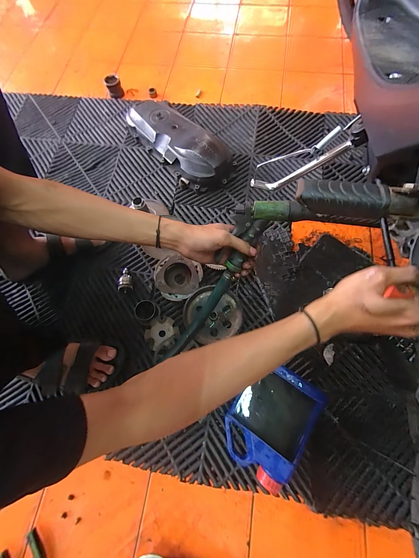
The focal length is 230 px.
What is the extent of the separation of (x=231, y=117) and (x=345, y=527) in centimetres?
102.3

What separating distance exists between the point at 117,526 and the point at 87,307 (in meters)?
0.427

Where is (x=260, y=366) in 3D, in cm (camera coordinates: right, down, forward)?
(5.8, 10.0, 26.6)

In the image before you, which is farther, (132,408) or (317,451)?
(317,451)

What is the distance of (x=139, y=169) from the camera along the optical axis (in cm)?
70.6

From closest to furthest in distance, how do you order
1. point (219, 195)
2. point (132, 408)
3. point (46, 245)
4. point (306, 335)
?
1. point (132, 408)
2. point (306, 335)
3. point (46, 245)
4. point (219, 195)

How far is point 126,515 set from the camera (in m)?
0.426

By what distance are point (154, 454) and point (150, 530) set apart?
0.375ft

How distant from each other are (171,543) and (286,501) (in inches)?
8.65

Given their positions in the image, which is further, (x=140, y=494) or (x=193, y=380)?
(x=140, y=494)

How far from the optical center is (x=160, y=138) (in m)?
0.650

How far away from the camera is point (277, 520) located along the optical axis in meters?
0.422

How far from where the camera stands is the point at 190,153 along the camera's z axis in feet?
1.998

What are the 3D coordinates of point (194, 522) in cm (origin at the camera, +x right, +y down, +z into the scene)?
(-2.7, 44.1, 42.2)

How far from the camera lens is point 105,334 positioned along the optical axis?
0.532 m

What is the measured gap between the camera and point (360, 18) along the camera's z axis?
18.50 inches

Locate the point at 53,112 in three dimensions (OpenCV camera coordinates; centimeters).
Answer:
(-52.5, -56.0, 78.6)

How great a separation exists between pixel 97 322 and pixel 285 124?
78.3 cm

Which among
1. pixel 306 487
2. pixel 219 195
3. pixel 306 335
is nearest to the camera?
pixel 306 335

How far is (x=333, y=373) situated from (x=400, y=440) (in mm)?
161

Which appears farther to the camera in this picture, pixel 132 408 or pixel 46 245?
pixel 46 245

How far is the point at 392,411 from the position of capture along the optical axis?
1.550 feet

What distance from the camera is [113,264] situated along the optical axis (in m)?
0.596
